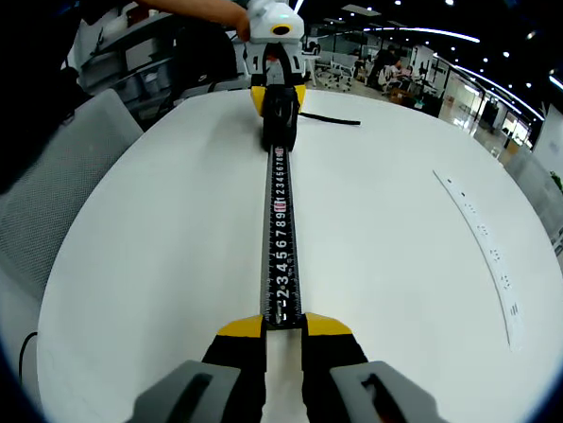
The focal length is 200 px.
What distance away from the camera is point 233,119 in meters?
0.36

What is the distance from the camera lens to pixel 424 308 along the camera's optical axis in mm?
124

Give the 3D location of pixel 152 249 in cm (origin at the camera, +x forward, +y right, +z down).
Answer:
(16.2, -12.5, 3.5)

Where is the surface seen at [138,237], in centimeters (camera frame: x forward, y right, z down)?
(17.0, -15.1, 2.5)

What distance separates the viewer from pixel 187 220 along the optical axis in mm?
187

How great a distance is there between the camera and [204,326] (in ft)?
0.39

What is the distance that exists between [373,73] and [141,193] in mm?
5637

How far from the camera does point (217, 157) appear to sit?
0.865ft

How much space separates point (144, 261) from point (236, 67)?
1194mm

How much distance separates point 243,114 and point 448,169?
1.418 ft

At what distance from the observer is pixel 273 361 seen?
10.6 cm

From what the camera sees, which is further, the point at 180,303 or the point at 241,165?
the point at 241,165

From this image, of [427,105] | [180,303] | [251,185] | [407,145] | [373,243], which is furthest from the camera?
[427,105]

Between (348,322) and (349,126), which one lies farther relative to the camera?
(349,126)

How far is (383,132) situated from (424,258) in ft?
0.96

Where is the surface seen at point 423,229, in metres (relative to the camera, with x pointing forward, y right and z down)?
(0.183, 0.159, 0.018)

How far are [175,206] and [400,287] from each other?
9.39 inches

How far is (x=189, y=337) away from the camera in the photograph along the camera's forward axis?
4.46 inches

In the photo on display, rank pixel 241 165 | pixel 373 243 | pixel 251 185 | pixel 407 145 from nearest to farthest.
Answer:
pixel 373 243
pixel 251 185
pixel 241 165
pixel 407 145

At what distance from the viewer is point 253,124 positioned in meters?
0.34

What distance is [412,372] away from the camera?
0.293 ft

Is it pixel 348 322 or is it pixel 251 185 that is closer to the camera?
pixel 348 322

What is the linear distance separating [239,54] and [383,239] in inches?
51.04
